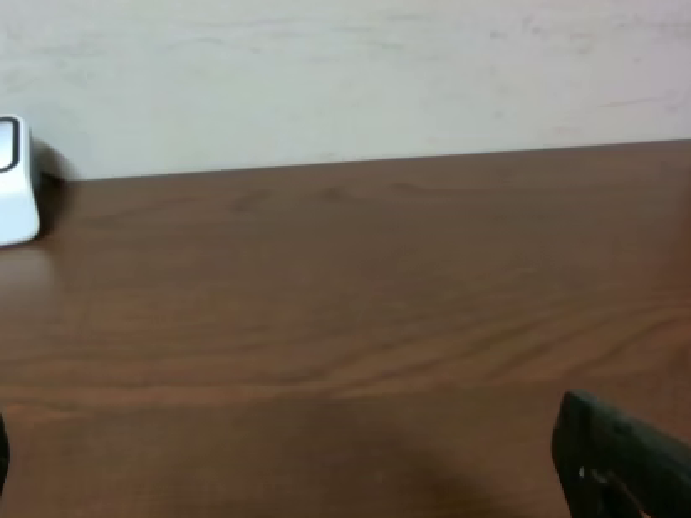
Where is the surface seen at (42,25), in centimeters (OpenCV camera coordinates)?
(-29.1, -22.5, 48.2)

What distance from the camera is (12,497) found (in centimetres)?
25.3

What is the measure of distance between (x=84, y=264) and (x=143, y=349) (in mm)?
130

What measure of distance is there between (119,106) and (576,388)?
1.565ft

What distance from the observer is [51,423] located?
292mm

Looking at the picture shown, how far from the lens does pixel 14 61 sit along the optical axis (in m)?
0.493

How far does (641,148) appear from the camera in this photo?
654 mm

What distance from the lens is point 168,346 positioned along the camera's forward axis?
0.350m

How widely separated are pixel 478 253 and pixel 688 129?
38.2 cm

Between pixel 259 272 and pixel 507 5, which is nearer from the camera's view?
pixel 259 272

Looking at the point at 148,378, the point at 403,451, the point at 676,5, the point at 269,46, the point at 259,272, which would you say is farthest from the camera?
the point at 676,5

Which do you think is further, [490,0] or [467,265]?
[490,0]

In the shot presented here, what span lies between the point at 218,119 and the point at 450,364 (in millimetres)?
361

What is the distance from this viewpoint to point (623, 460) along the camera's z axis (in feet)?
0.274

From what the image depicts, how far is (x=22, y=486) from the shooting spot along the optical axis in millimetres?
258

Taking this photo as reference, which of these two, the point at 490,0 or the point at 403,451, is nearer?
the point at 403,451

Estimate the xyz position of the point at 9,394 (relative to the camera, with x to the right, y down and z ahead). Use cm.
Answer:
(-20.5, 8.4, 30.8)

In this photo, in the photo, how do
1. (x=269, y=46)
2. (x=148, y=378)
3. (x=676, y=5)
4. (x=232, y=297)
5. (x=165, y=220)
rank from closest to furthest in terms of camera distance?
(x=148, y=378), (x=232, y=297), (x=165, y=220), (x=269, y=46), (x=676, y=5)

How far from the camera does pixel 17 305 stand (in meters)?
0.379

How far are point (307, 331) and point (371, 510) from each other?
0.133 meters

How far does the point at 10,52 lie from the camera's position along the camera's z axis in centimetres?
48.8

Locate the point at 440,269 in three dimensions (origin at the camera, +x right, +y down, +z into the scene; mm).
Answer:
(71, 8, 436)

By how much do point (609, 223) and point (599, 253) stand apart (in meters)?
0.058
